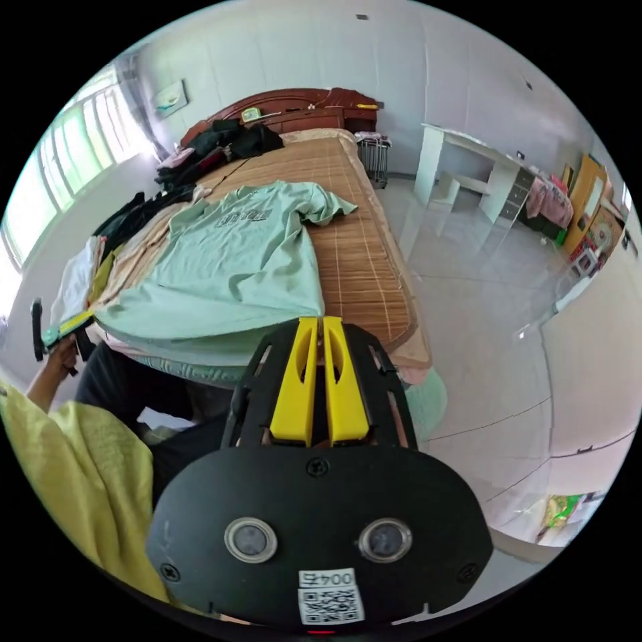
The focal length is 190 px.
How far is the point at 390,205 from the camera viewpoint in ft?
5.229

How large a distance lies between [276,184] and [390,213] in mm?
1286

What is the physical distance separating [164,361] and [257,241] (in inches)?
14.75

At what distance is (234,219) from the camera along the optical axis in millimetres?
548

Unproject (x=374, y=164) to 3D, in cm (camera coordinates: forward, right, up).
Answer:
(159.7, 60.0, 179.3)

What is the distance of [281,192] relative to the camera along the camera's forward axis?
60.2cm

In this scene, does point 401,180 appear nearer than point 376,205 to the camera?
No

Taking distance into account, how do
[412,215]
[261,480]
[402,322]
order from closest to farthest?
[261,480], [402,322], [412,215]

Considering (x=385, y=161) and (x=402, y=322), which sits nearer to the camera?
(x=402, y=322)

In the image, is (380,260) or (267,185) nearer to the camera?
(380,260)

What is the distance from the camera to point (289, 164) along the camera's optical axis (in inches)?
33.28

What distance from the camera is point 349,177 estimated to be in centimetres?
64.2

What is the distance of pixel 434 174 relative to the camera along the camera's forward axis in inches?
47.66

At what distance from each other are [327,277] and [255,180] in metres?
0.819

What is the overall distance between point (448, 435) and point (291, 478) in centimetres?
104.7

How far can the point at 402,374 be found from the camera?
0.959ft

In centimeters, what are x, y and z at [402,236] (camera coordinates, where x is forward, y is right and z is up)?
(135.9, 66.4, 73.0)

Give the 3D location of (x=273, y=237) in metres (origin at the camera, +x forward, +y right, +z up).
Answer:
(0.459, -0.127, 0.235)

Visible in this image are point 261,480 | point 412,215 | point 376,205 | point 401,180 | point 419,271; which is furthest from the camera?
point 401,180

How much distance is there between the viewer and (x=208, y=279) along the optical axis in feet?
1.284

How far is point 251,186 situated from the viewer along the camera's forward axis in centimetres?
70.9

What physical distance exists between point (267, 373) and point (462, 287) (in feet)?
4.793

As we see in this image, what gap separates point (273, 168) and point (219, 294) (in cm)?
95.7
